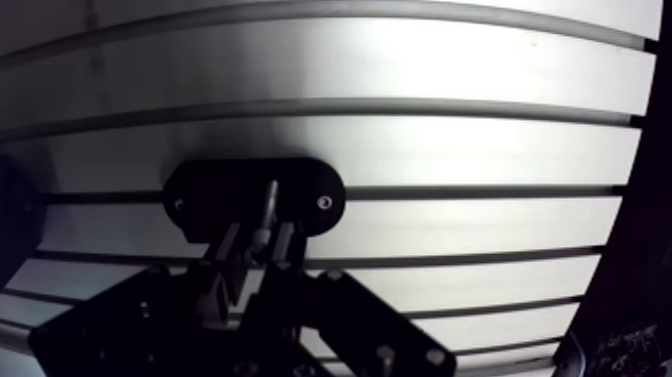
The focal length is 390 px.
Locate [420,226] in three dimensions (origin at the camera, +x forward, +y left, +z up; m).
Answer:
(0.229, -0.050, -0.023)

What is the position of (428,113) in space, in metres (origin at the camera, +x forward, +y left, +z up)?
(0.199, -0.048, 0.039)

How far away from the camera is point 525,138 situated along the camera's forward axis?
0.202 meters

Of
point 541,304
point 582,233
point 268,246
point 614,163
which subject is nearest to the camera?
point 268,246

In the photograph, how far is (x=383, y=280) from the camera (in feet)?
0.816

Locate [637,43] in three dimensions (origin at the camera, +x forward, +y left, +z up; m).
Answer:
(0.177, -0.187, 0.091)

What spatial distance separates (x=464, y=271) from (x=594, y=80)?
0.485 feet

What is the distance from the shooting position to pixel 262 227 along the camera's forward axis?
0.569 feet

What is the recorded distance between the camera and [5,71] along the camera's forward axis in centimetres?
17.5

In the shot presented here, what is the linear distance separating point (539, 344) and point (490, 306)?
82mm

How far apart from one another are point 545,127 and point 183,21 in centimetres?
20.4

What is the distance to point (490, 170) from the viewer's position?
0.211 m

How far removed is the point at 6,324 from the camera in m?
0.295

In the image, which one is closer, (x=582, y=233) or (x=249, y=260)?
(x=249, y=260)

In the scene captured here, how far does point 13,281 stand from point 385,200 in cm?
33.2

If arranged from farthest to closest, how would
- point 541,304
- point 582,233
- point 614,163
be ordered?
point 541,304, point 582,233, point 614,163

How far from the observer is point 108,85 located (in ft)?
0.607

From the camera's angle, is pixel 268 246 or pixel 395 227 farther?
pixel 395 227

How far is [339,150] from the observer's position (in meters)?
0.206

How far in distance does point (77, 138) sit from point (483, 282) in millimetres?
280

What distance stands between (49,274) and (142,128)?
172 mm

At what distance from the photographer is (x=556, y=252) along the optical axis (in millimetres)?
246
